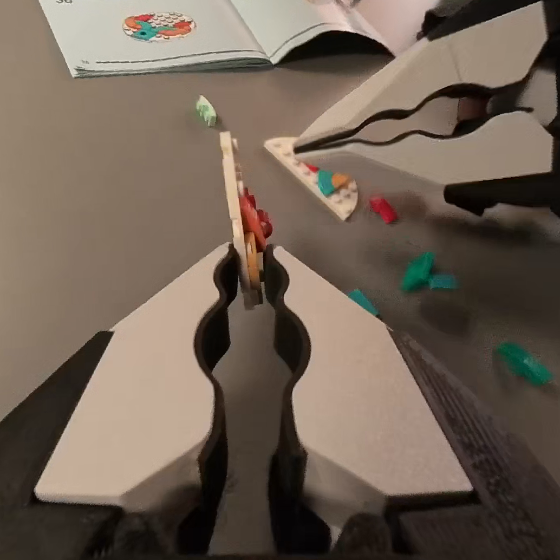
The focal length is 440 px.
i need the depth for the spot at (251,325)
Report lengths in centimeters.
19.1
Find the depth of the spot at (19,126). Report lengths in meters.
0.206
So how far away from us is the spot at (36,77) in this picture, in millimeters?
226
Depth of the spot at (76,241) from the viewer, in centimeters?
18.5
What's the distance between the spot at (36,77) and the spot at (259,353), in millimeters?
187
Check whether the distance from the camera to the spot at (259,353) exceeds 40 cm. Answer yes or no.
no
